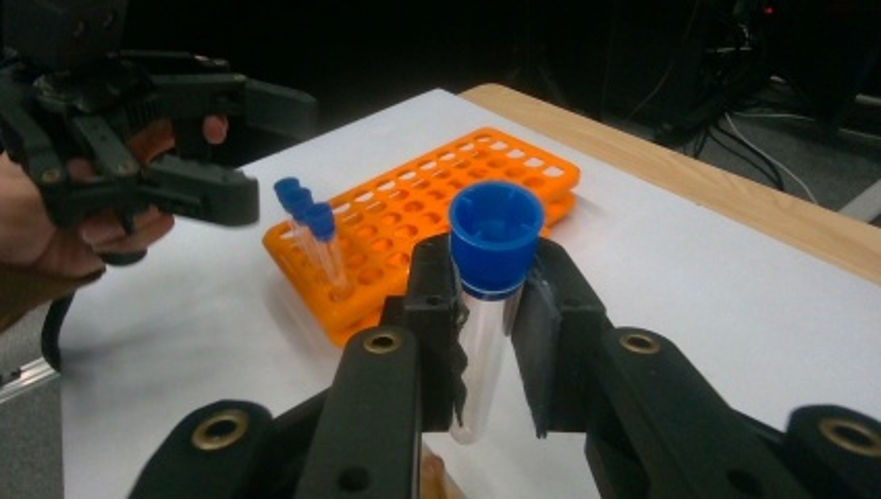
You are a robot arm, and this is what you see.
If the test tube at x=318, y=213 were shoved straight toward the blue cap at x=497, y=213, which way would it slide in the camera's view, right or left?
Answer: right
If you ran a tape measure from the lens to each object, which of the blue cap at x=497, y=213 or the test tube would give the smaller reading?
Answer: the blue cap
If one person said the test tube is left of the blue cap at x=497, y=213 and another said the blue cap at x=497, y=213 is left of the test tube, which claim would be wrong, the second claim or the first claim?
Answer: the second claim
